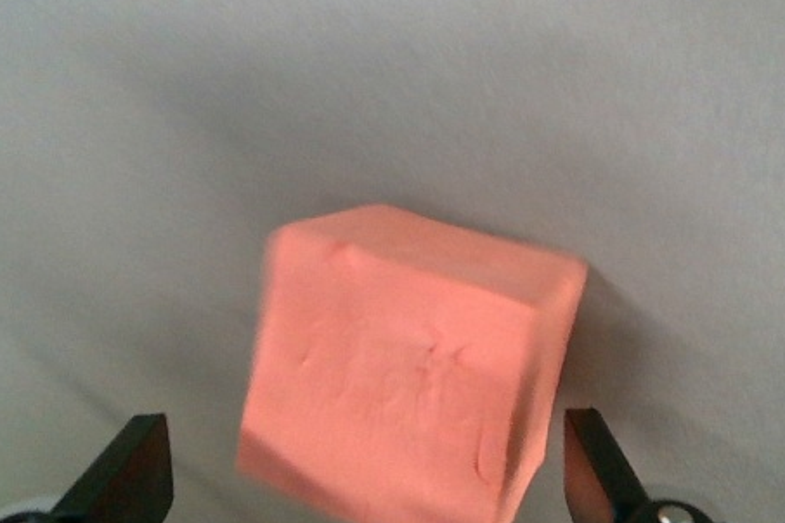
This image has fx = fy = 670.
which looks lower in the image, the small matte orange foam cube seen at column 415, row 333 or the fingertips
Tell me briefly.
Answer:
In the image, the fingertips appear lower than the small matte orange foam cube seen at column 415, row 333.
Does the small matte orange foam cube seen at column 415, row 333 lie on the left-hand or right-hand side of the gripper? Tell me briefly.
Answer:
Right, I think.
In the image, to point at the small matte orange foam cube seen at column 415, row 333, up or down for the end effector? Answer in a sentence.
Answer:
Shift up, then it points at the small matte orange foam cube seen at column 415, row 333.
